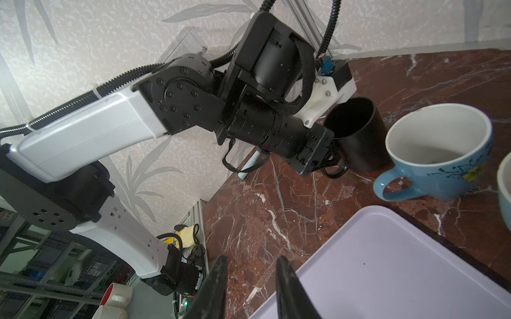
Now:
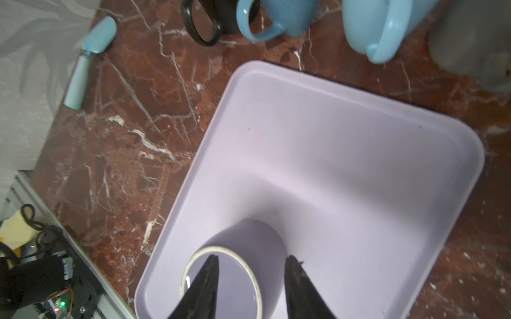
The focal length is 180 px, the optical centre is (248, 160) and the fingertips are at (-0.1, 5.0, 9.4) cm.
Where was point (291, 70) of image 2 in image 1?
[424, 233]
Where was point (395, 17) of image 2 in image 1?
out of view
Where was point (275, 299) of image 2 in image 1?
out of view
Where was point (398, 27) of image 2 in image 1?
out of view
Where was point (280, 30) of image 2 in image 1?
[419, 194]
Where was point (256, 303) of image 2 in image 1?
out of view
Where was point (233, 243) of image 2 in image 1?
out of view
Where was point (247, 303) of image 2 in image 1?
out of view
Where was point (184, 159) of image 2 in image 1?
[297, 253]
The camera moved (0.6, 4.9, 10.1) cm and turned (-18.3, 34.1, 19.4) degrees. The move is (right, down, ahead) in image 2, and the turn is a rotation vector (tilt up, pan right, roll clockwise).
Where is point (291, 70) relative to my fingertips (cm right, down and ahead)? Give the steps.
In image 1: (424, 233)
Lens distortion: small, but non-square pixels can throw off triangulation
Depth by eye ≈ 22.1 cm
Right of the camera ≈ 5.3 cm
Down from the camera ≈ -10.4 cm
Offset = (right, down, depth) - fingertips = (5.3, -10.4, 22.1) - (-0.1, 5.0, 9.4) = (5.4, -15.4, 12.7) cm
Would closing now pinch that exact spot? no
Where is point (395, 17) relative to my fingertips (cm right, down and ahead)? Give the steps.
In image 1: out of view, so can't triangulate
Depth by eye ≈ 11.8 cm
Right of the camera ≈ 9.6 cm
Down from the camera ≈ -8.9 cm
Offset = (right, down, depth) - fingertips = (9.6, -8.9, 11.8) - (-0.1, 5.0, 9.4) = (9.7, -13.9, 2.4) cm
Would closing now pinch that exact spot? no
